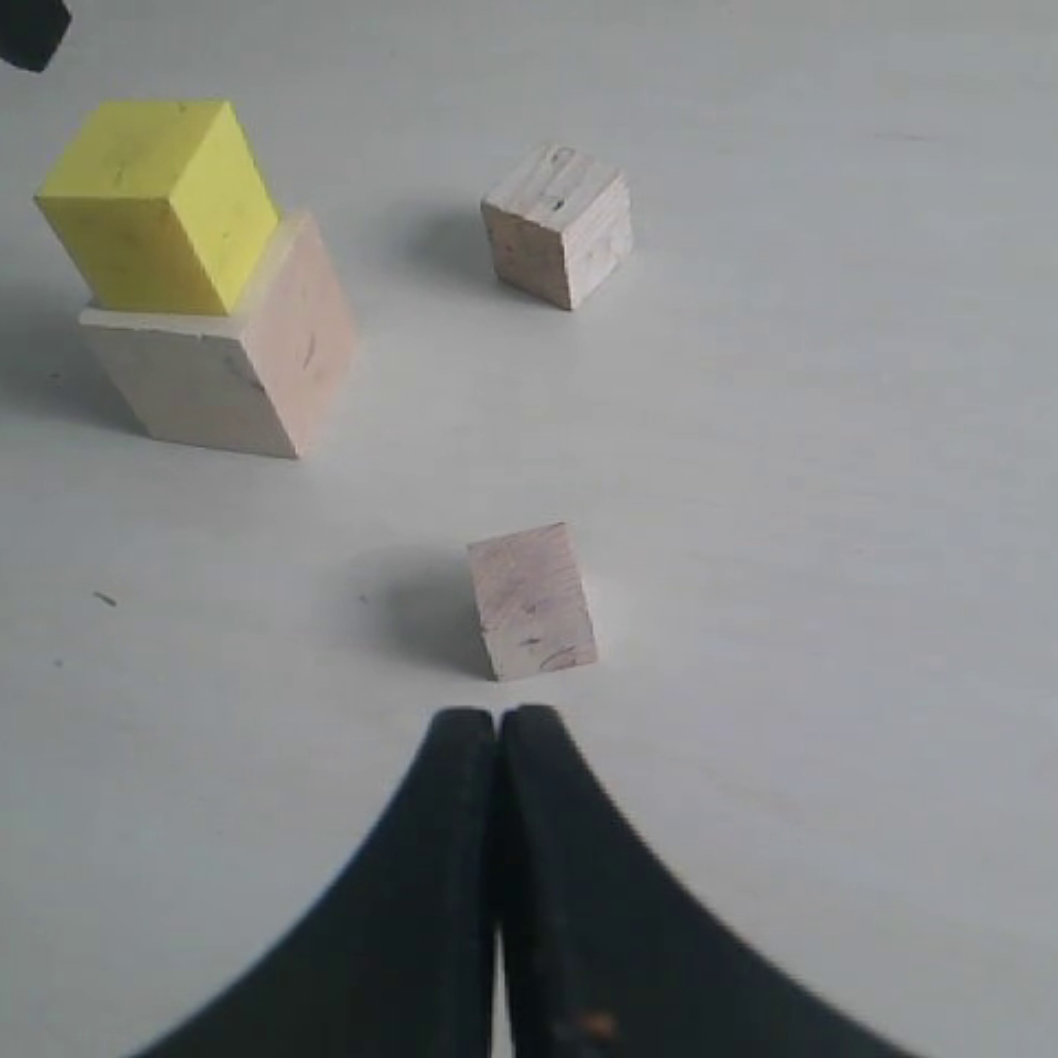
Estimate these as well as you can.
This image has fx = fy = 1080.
Is the small cube at (x=558, y=214) too wide to fit in a gripper that opens to 4 centimeters?
Answer:
Yes.
Seen from the wrist camera, is moving the small cube at (x=558, y=214) toward the large pale wooden cube at (x=245, y=380) a move to the right or to the left?
Answer:
left
Is the small cube at (x=558, y=214) to the right of the yellow cube at (x=157, y=203) or to the left of it, in the image?
Answer:
right
With respect to the small cube at (x=558, y=214), does the large pale wooden cube at (x=245, y=380) appear down or up in the frame?
Answer:
down
Considering the gripper fingers open to 20 centimeters, is the yellow cube at (x=157, y=203) too wide to fit between them?
Answer:
No.
